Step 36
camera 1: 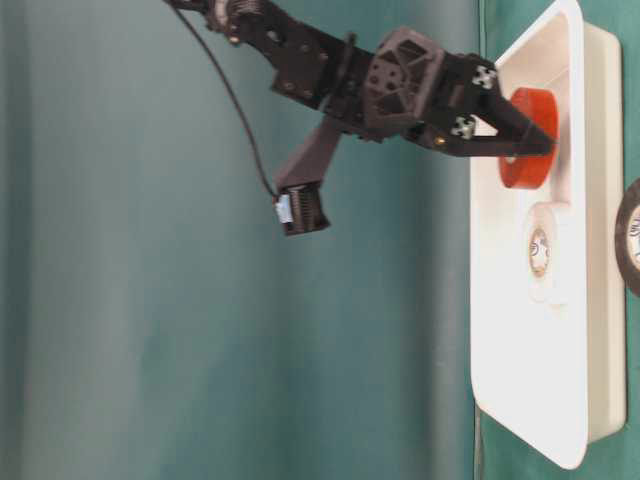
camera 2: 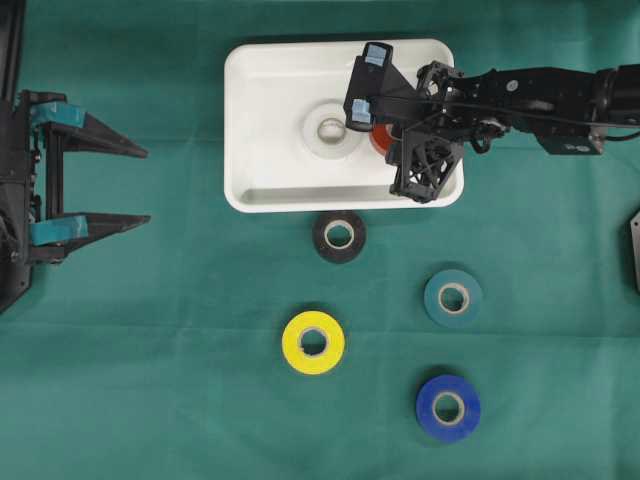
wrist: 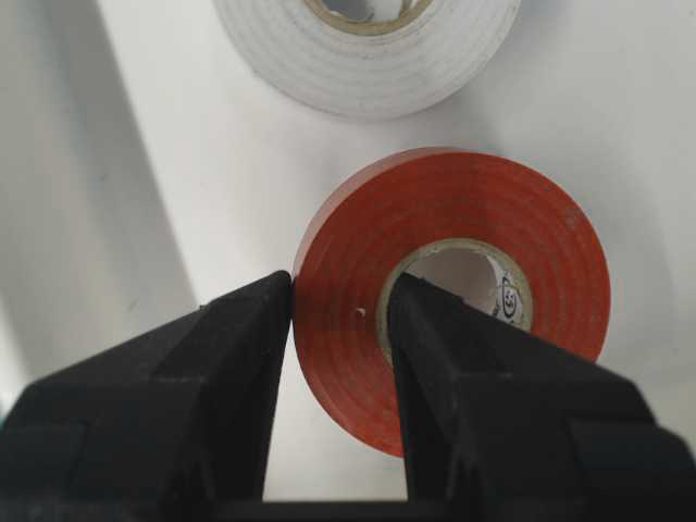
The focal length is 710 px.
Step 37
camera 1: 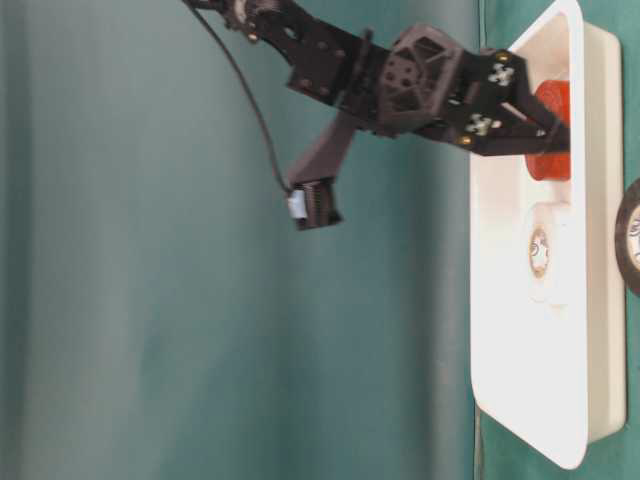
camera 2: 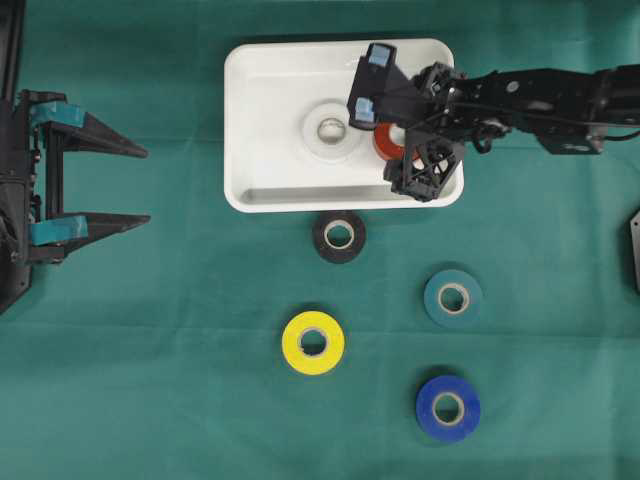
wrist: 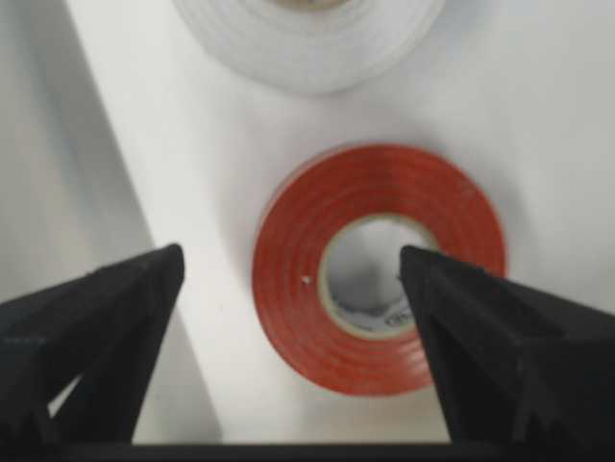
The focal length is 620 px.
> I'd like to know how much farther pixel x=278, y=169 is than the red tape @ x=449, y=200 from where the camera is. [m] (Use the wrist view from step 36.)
0.052 m
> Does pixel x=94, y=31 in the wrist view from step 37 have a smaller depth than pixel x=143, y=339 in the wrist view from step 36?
no
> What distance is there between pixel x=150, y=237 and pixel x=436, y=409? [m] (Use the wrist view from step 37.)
0.103 m
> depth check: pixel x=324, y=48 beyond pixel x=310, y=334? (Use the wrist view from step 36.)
yes
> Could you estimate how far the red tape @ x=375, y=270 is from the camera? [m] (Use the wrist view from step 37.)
0.188 m
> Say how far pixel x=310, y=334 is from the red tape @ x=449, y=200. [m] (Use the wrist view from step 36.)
0.039 m
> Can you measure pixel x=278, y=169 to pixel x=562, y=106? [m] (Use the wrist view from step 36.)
0.080 m
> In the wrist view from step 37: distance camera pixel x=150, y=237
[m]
0.190 m
